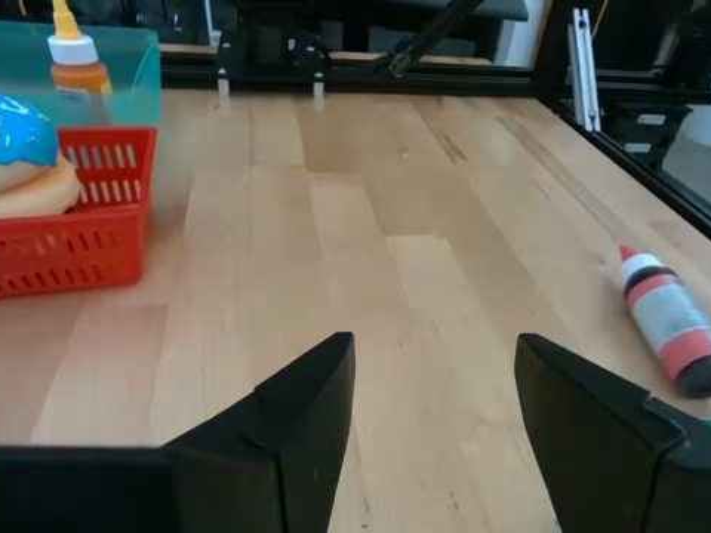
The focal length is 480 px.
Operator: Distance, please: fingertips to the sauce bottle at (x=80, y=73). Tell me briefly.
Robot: Around 36.1 cm, I'd say.
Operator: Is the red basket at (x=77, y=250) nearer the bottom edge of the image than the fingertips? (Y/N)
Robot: N.
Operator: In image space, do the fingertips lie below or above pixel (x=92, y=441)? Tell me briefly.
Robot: In the photo, the fingertips are above pixel (x=92, y=441).
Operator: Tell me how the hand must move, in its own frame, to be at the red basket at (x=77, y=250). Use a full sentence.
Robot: The gripper should go 18.0 cm to the left, 2.2 cm down and 14.9 cm forward.
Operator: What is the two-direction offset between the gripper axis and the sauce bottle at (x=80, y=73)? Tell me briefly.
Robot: You'd move 23.1 cm to the left and 7.3 cm up.
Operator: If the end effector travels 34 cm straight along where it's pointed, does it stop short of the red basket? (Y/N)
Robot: N.
